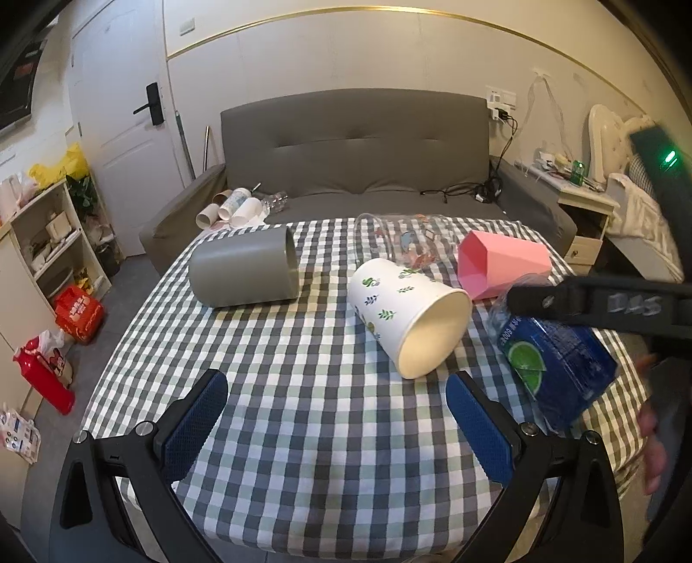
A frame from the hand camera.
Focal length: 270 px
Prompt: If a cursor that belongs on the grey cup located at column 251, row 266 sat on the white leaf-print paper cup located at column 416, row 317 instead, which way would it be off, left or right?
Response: Right.

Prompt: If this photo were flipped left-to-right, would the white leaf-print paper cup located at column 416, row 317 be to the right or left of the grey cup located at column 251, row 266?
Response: Left.

